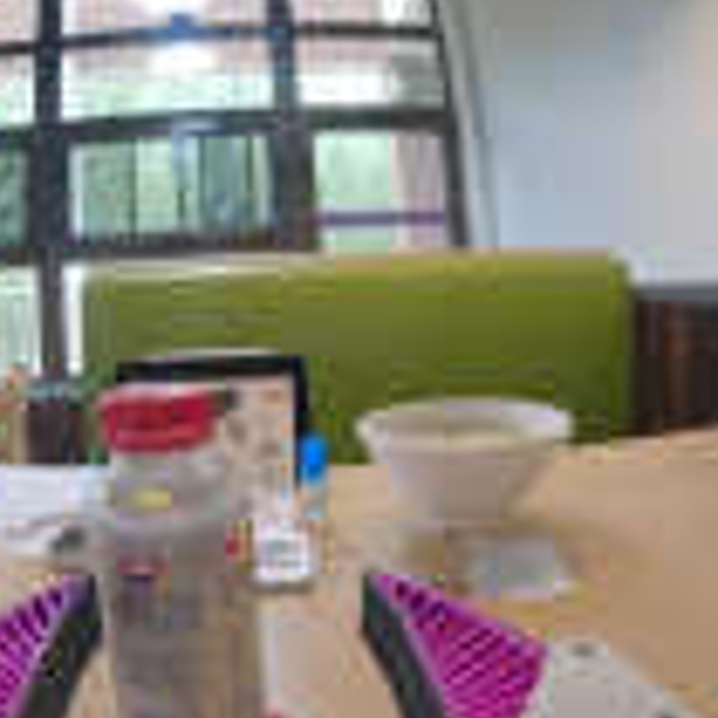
spatial distance the white bowl @ (468, 454) to point (324, 51): 293 centimetres
